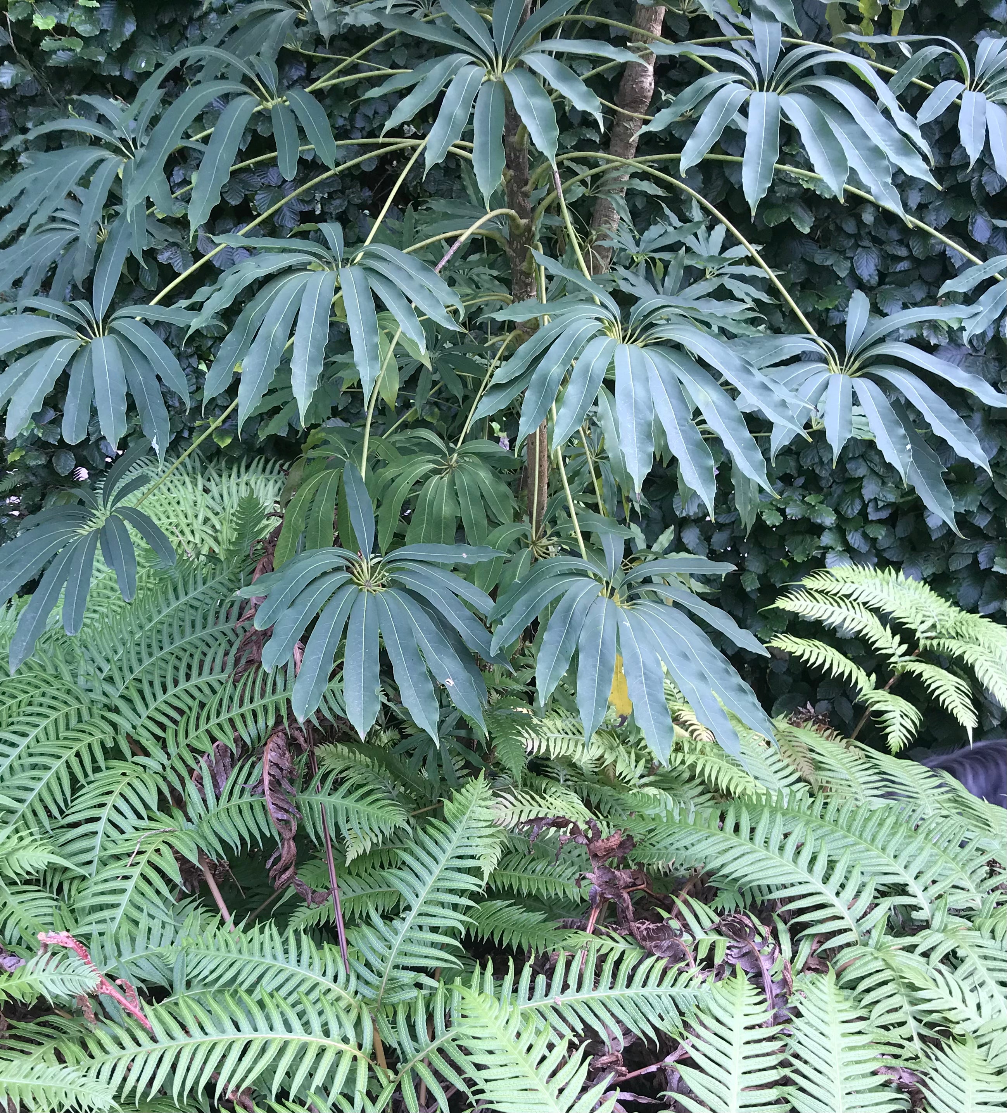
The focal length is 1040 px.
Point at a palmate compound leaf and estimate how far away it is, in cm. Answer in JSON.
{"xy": [642, 378], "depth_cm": 118.7}
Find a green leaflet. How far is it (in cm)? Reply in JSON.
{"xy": [219, 158], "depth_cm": 132.8}
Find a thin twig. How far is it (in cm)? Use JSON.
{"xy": [330, 870], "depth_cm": 145.3}
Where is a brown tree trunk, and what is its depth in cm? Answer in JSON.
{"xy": [524, 293], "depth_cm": 167.5}
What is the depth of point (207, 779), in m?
1.534
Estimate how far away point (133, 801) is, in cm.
152.5
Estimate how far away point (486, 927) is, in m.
1.447
